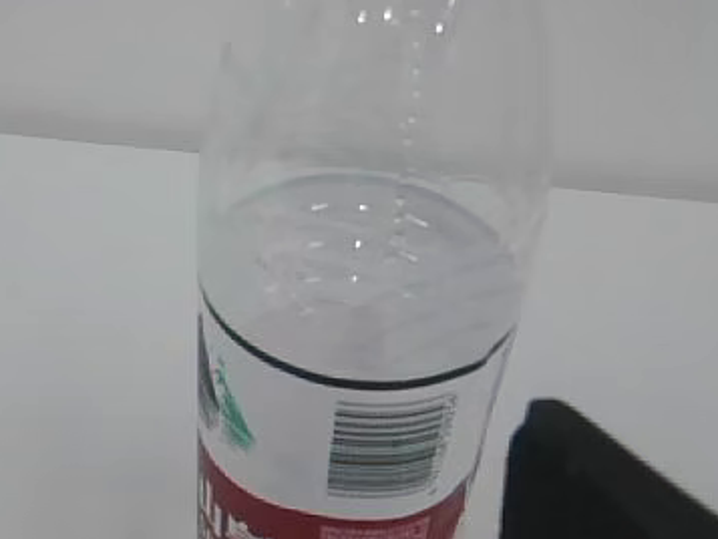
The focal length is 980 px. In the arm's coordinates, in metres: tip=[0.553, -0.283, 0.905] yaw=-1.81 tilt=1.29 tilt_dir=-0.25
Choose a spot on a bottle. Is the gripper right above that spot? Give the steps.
Bottle: pixel (371, 290)
Where the gripper would land: below the image
Error right in the image ≈ 0.026 m
Error up in the image ≈ 0.042 m
Image right, in the arm's axes = (cos(yaw), sin(yaw)) = (cos(-1.81), sin(-1.81)) = (-0.237, -0.972)
Image up, in the arm's axes = (-sin(yaw), cos(yaw)) = (0.972, -0.237)
Move = error right * image right + error up * image up = 0.026 * (-0.237, -0.972) + 0.042 * (0.972, -0.237) = (0.035, -0.035) m
Target = tip + move = (0.553, -0.283) + (0.035, -0.035) = (0.588, -0.318) m
Distance to move = sqrt(0.035^2 + (-0.035)^2) = 0.049 m
Lined up (within 0.02 m)? 0.049 >= 0.02, so no
